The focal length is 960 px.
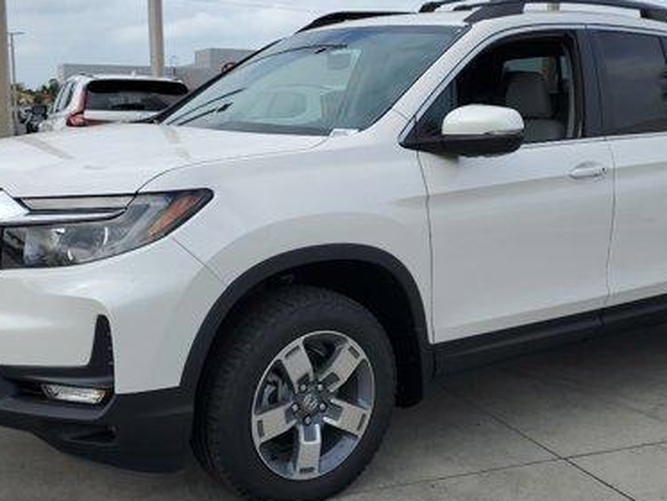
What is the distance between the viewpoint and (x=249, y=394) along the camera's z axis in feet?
10.7

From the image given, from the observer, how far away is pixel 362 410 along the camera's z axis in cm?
358

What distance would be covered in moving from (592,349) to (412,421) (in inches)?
67.6

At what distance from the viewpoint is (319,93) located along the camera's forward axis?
413cm

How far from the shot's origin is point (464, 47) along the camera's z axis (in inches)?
155

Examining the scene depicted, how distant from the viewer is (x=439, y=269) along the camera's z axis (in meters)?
3.71

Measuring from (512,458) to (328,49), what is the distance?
6.66 ft

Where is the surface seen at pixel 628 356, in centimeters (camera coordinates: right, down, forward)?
(173, 62, 558)

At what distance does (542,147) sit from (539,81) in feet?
1.35

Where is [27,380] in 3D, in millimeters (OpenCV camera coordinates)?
(-973, 413, 3116)

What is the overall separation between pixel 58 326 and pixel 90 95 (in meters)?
9.63

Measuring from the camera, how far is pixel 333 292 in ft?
11.6

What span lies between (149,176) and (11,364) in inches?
29.1

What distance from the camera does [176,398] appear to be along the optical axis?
3.11 metres

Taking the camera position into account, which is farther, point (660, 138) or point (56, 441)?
point (660, 138)

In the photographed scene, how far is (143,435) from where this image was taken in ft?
10.1

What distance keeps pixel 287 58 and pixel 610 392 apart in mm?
2355

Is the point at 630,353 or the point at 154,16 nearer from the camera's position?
the point at 630,353

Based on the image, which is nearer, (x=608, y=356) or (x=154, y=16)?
(x=608, y=356)

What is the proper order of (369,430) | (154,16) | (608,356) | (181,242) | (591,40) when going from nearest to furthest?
(181,242), (369,430), (591,40), (608,356), (154,16)

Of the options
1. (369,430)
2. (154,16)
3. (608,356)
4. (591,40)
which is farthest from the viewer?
(154,16)

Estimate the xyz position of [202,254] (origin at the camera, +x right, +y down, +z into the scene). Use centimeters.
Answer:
(-42, 1, 309)

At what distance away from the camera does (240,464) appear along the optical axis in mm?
3294
